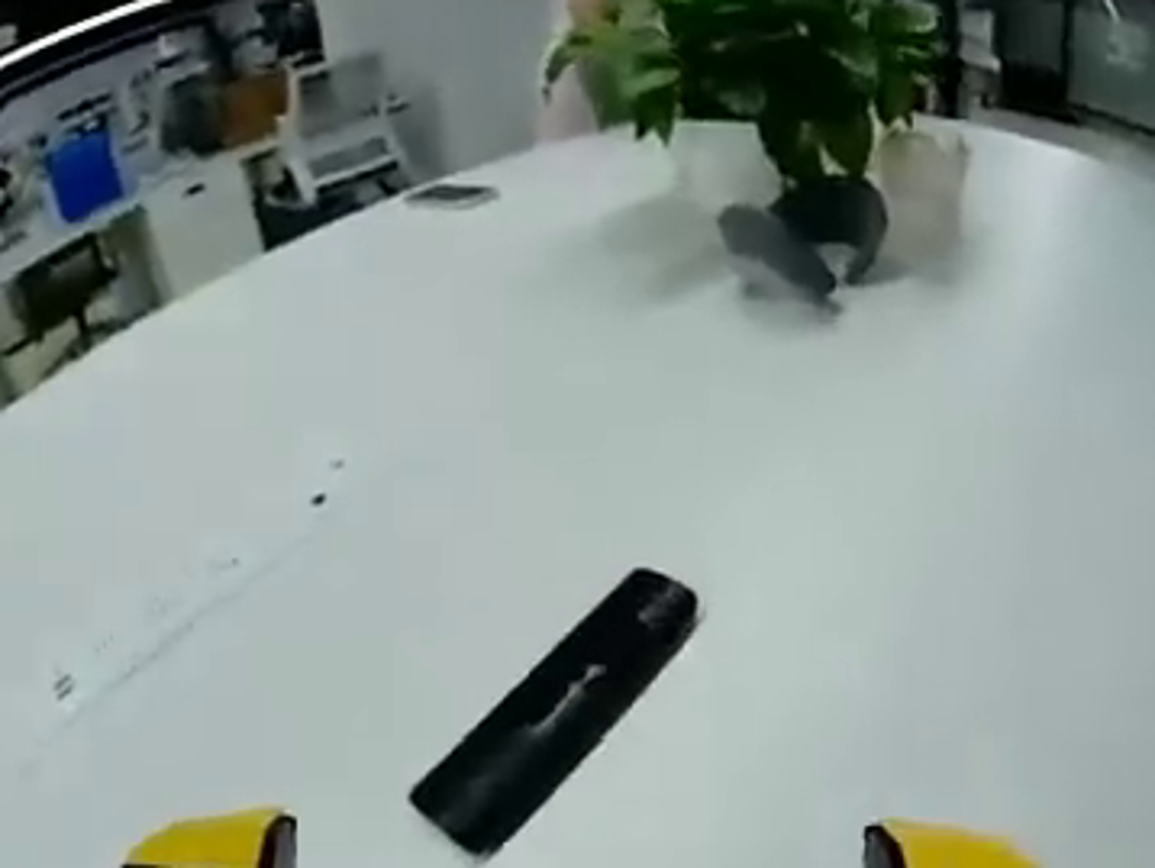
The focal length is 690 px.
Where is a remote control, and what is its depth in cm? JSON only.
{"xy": [556, 705], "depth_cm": 26.6}
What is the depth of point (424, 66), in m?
2.260
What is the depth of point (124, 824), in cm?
23.5
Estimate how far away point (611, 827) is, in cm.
23.3
